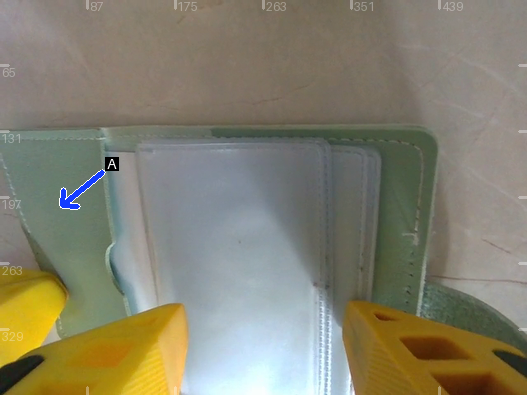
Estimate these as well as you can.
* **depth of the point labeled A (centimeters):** 12.3
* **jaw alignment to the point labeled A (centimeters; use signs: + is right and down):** [-7.8, -1.6]
